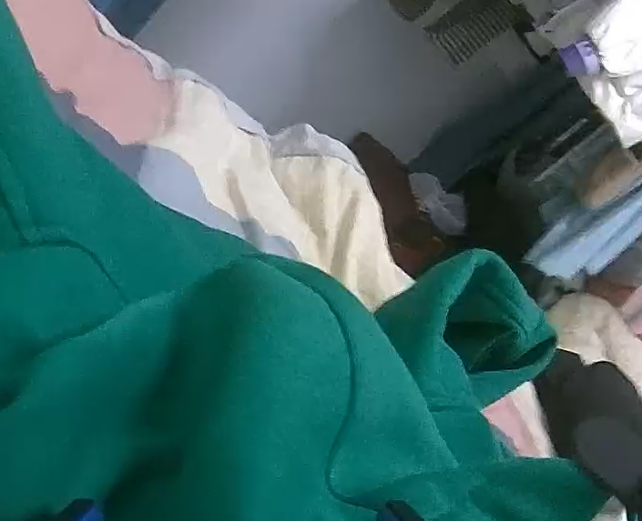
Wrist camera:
more distant of the point at <532, 106> / the point at <614, 211>: point at <532, 106>
the point at <440, 209>/the point at <575, 220> farther from lens: point at <440, 209>
camera-to-point at <443, 95> distance (feet): 9
the point at <601, 62> distance from lens (feet): 4
real distance the point at <575, 220> to the point at <440, 209> (feet): 2
